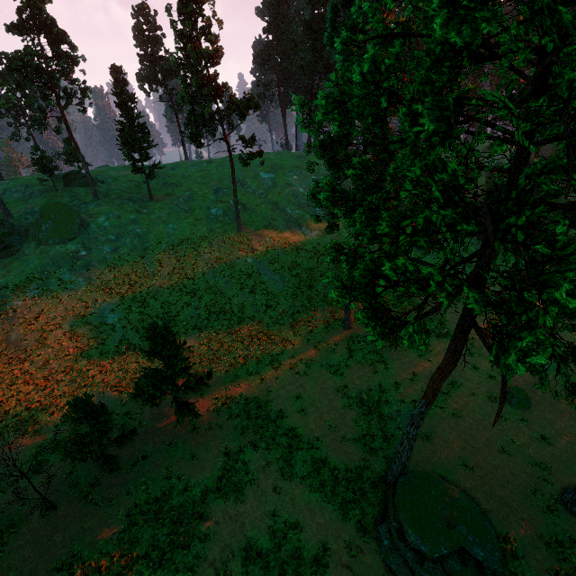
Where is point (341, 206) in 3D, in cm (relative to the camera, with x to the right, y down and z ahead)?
(196, -298, 1053)

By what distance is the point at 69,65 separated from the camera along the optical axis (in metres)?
36.4

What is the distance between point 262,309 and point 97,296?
675 inches

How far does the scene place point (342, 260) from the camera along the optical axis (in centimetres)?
999

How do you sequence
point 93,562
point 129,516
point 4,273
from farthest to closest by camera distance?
point 4,273
point 129,516
point 93,562

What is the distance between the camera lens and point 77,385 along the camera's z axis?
2319 centimetres

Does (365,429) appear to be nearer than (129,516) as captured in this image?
No

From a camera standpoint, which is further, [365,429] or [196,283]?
[196,283]

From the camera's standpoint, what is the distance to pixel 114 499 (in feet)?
53.3

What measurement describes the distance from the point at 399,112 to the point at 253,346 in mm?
23427

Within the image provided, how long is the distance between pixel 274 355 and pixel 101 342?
53.4 ft

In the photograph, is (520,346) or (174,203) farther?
(174,203)

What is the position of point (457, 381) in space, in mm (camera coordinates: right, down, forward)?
(13714, 7530, 23281)

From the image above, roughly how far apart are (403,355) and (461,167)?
23.0 metres

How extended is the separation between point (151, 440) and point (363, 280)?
1942cm

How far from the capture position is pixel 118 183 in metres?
48.5

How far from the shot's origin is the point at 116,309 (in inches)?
1149

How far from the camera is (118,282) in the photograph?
3195cm

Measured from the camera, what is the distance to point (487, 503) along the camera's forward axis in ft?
54.1

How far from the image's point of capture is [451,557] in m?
13.4

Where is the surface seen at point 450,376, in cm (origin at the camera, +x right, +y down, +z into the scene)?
(1337, 730, 2370)

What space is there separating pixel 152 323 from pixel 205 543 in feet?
39.3

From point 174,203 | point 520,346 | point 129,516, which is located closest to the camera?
point 520,346
